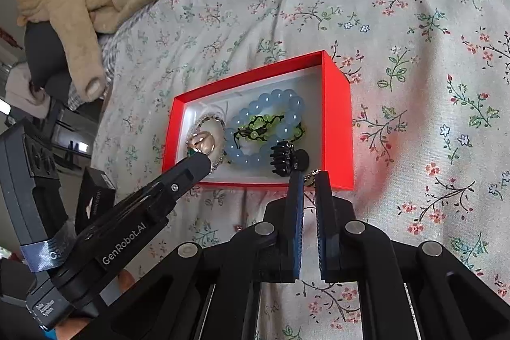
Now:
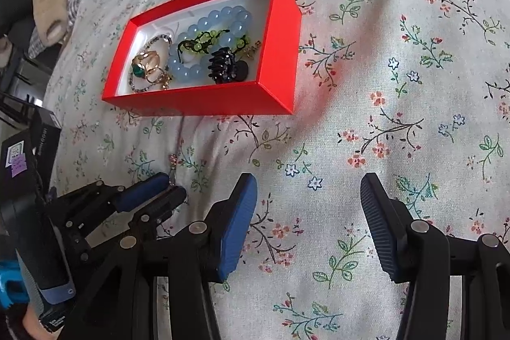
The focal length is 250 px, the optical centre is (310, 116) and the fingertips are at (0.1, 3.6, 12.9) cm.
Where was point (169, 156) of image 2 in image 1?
[235, 227]
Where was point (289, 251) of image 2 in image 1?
[357, 311]
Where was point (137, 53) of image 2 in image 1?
[190, 131]
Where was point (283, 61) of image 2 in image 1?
[341, 142]
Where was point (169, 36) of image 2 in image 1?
[221, 116]
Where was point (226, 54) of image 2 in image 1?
[286, 148]
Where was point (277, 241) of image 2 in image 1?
[346, 302]
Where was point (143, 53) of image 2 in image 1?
[197, 134]
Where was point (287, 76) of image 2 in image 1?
[347, 155]
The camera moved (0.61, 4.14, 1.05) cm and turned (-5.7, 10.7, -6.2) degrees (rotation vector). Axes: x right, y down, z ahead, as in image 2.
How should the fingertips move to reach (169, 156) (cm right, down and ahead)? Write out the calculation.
Same point in image 1: (235, 227)
Lens distortion: too large to triangulate
Depth ≈ 20.3 cm
Right of the camera ≈ -13.1 cm
Down from the camera ≈ 3.8 cm
From the fingertips = (right, down, depth) - fingertips = (-13.1, 3.8, 20.3) - (0.1, 3.6, 12.9) = (-13.2, 0.2, 7.4) cm
Would closing now pinch that exact spot? no
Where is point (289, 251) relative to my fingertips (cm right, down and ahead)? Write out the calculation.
Same point in image 1: (357, 311)
Lens distortion: too large to triangulate
Depth ≈ 14.5 cm
Right of the camera ≈ -1.4 cm
Down from the camera ≈ 8.8 cm
From the fingertips = (right, down, depth) - fingertips = (-1.4, 8.8, 14.5) - (0.1, 3.6, 12.9) = (-1.5, 5.2, 1.6) cm
Would closing now pinch that exact spot? no
